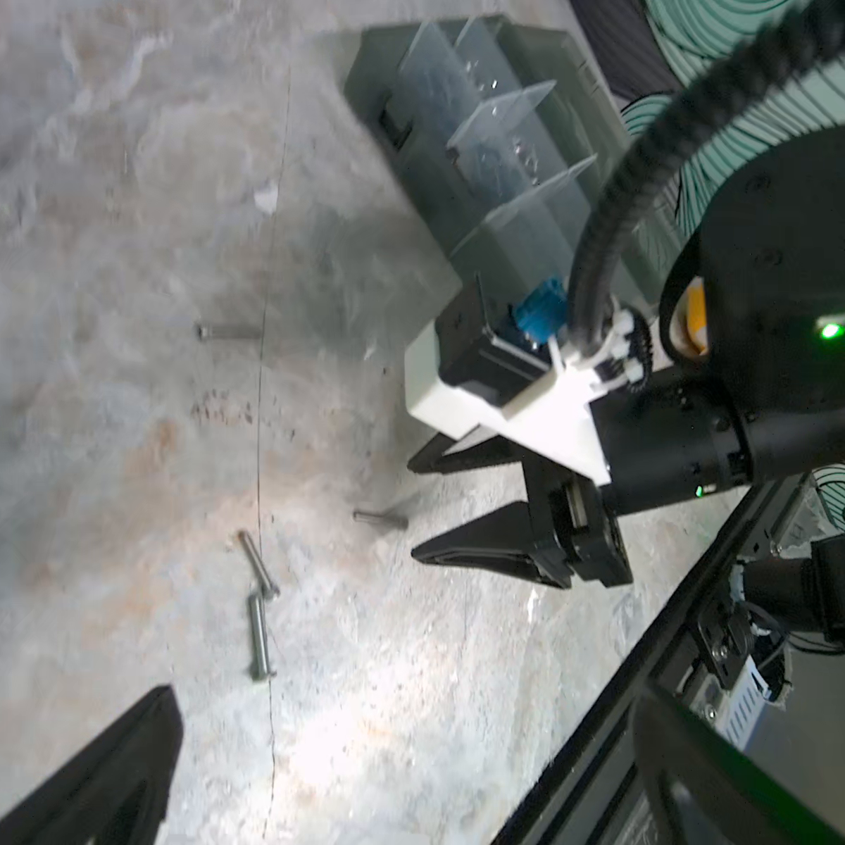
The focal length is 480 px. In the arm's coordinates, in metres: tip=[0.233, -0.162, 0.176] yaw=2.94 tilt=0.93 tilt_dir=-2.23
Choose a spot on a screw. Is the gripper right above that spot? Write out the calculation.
Screw: at (265, 673)
Spot straight below the gripper: (233, 644)
Gap right in the image ≈ 0.015 m
Gap up in the image ≈ -0.013 m
Image right, in the arm's axes = (cos(yaw), sin(yaw)) = (cos(2.94), sin(2.94)) = (-0.980, 0.200)
Image up, in the arm's axes = (-sin(yaw), cos(yaw)) = (-0.200, -0.980)
Move = gap right × image right + gap up × image up = 0.015 × (-0.980, 0.200) + (-0.013) × (-0.200, -0.980) = (-0.012, 0.016) m
Target = tip + move = (0.233, -0.162) + (-0.012, 0.016) = (0.221, -0.146) m
Distance to move = √((-0.012)² + 0.016²) = 0.02000 m
Lined up (within 0.02 m)? 0.02000 ≥ 0.02, so no
